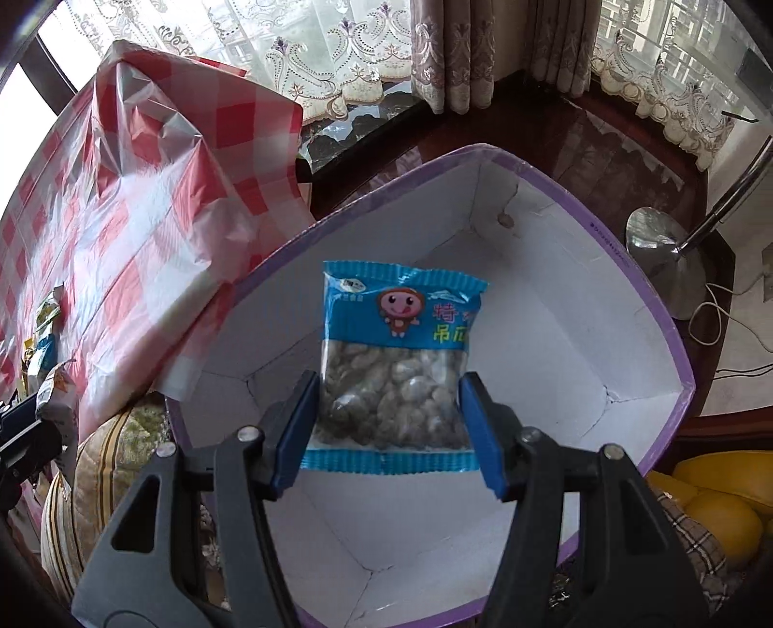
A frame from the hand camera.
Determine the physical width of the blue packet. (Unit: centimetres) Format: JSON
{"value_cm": 6.2}
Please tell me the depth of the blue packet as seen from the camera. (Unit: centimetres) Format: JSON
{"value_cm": 12.1}
